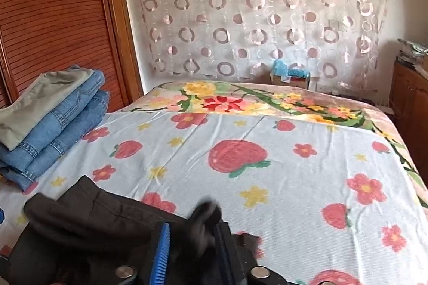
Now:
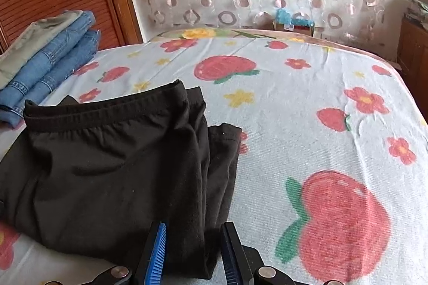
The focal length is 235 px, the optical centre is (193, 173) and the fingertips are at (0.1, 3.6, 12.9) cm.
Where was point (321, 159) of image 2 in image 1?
[324, 259]
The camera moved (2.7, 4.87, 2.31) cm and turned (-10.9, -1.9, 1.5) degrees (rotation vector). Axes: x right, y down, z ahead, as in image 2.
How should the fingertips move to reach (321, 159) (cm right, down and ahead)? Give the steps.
In image 1: (324, 259)
Lens distortion: too large to triangulate
Depth by eye ≈ 15.3 cm
Right of the camera ≈ 9.3 cm
Down from the camera ≈ -1.0 cm
Offset = (right, down, depth) - fingertips = (9.3, -1.0, 15.3) - (0.1, 3.6, 12.9) = (9.2, -4.6, 2.4) cm
If I closed now, would that point be between the fingertips? no
